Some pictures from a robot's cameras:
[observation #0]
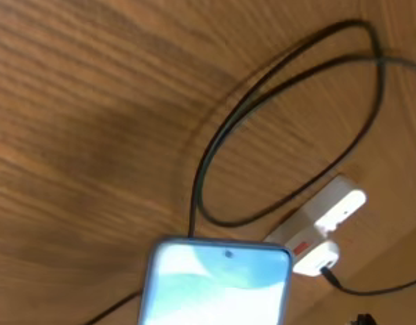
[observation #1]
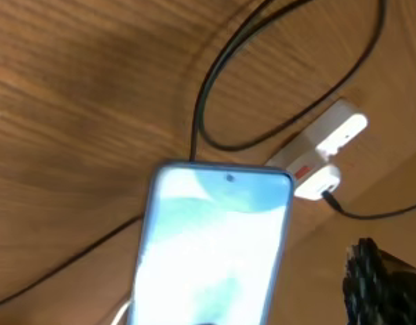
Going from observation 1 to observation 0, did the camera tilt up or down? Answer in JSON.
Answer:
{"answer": "up"}
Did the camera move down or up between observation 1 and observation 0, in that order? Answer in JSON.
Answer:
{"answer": "up"}
